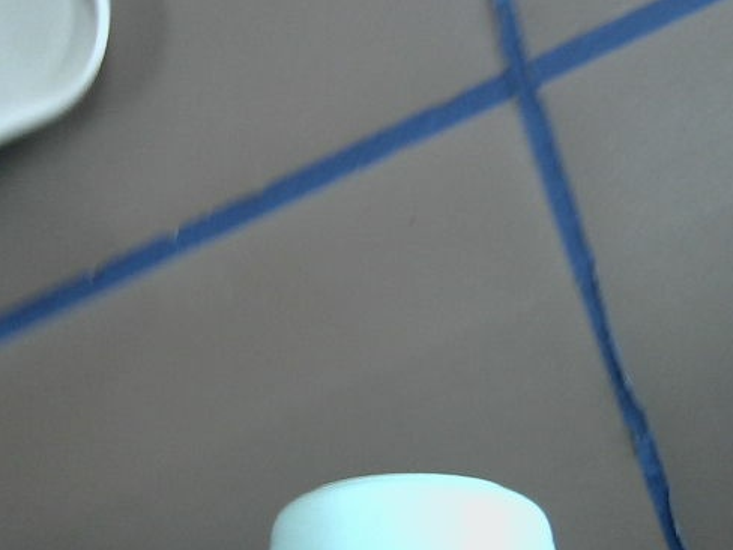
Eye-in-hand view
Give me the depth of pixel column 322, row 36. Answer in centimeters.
about 23.1 cm

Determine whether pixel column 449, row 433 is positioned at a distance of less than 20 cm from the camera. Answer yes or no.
no

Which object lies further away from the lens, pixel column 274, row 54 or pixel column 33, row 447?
pixel column 33, row 447

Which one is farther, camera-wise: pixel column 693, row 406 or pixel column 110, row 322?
pixel column 693, row 406

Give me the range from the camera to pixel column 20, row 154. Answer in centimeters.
about 23.3 cm

